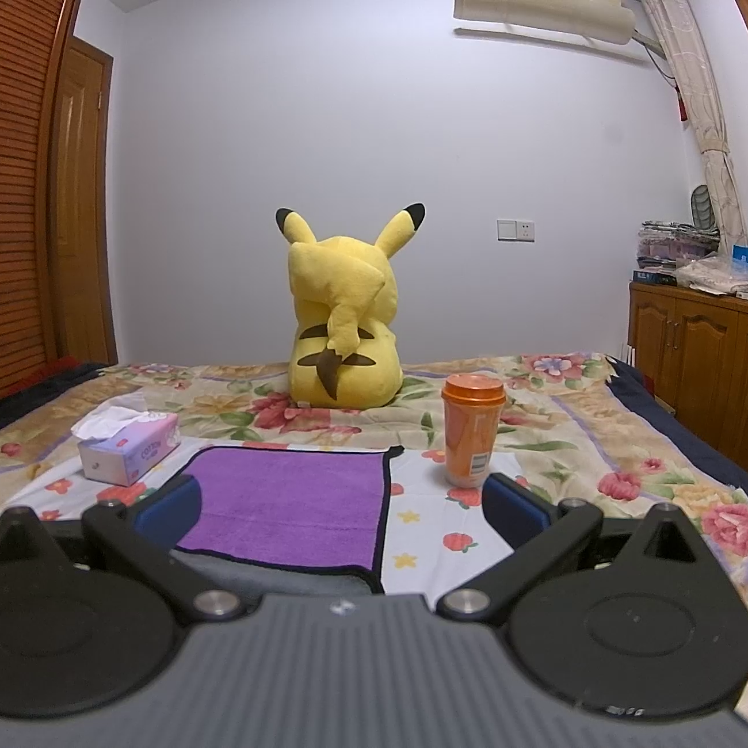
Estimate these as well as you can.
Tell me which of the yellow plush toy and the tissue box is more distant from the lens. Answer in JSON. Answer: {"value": "yellow plush toy"}
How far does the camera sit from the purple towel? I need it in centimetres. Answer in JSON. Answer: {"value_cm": 47.8}
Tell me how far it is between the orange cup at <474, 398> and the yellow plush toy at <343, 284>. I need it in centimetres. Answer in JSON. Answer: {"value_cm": 39.6}
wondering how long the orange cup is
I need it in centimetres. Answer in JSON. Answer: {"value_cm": 14.3}
